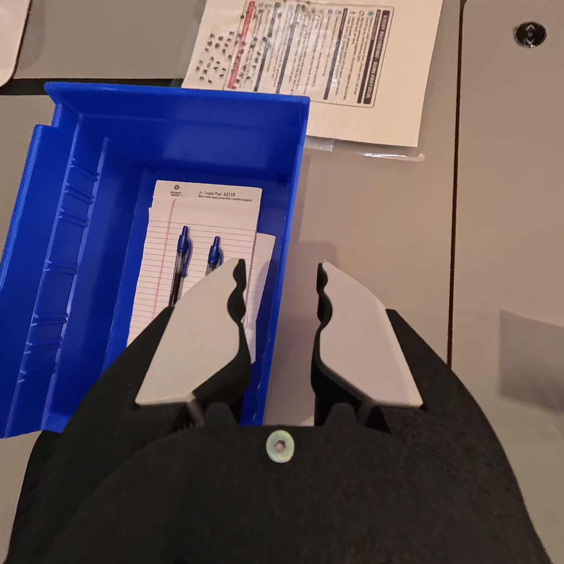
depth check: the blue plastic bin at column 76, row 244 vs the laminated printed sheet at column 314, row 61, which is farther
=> laminated printed sheet
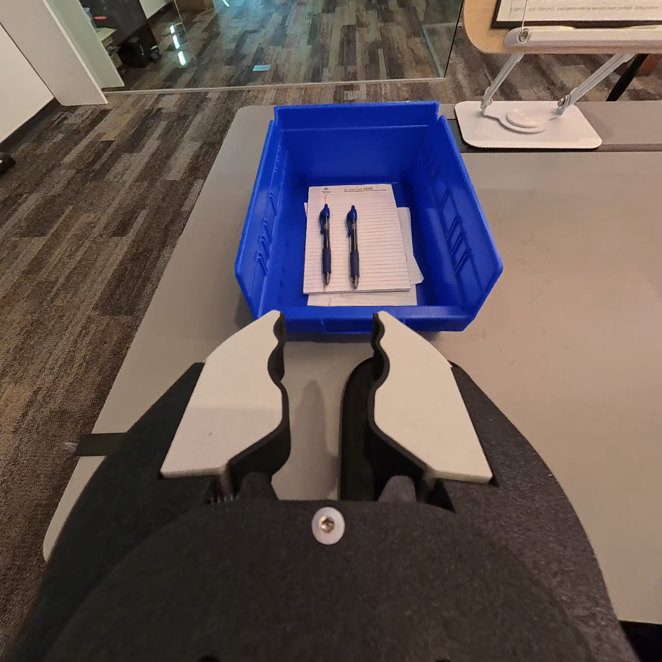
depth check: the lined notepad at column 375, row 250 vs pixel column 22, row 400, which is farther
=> pixel column 22, row 400
